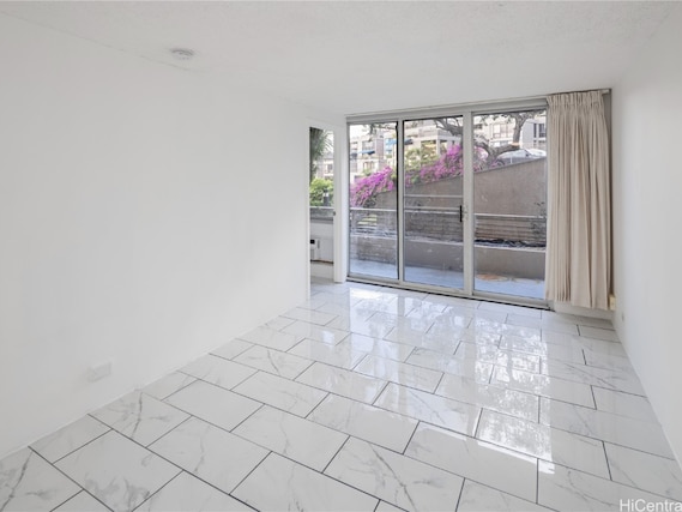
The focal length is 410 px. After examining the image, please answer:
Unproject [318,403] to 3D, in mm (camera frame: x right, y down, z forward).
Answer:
(-142, 911, 2508)

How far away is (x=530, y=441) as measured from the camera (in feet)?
6.98

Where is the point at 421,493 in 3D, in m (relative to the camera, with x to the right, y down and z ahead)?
(0.35, 1.03, 1.78)

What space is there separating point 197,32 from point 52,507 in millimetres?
2408

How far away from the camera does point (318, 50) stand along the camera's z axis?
2588mm

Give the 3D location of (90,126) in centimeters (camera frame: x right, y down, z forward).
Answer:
(-145, -75, 232)

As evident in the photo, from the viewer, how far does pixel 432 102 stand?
426 centimetres

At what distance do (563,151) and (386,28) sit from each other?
2521 millimetres

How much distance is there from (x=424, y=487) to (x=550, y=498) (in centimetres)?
52

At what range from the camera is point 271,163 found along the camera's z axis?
3907mm

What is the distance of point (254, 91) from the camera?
3601 millimetres

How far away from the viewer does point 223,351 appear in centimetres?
329

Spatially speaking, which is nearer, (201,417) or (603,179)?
(201,417)

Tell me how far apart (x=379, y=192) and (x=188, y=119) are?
2875 millimetres

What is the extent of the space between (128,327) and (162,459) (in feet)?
3.24

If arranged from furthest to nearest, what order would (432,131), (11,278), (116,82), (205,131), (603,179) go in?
(432,131) → (603,179) → (205,131) → (116,82) → (11,278)

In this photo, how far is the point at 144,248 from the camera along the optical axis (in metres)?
2.71

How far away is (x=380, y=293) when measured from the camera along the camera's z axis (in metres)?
5.04

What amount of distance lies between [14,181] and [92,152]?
451 millimetres

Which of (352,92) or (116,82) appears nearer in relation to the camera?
(116,82)

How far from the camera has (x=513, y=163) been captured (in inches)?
173

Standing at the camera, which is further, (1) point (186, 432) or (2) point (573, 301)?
(2) point (573, 301)

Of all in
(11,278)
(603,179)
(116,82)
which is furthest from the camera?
(603,179)
